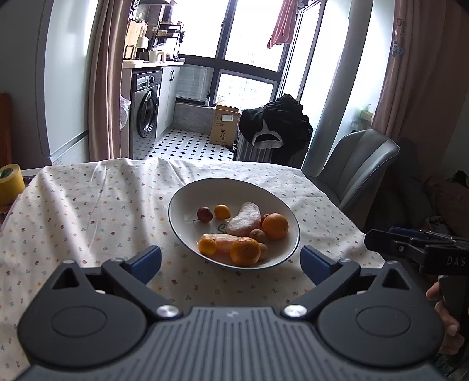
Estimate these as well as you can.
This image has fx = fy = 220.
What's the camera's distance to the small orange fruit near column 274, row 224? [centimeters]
33.0 centimeters from the camera.

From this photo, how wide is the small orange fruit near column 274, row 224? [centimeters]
Best guess: 4.0 centimeters.

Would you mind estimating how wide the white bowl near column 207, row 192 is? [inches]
Something like 8.0 inches.

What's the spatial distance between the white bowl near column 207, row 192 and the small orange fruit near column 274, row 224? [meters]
Around 0.134 meters, point to point.

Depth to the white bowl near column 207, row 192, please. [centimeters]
It's about 39.0 centimeters away.

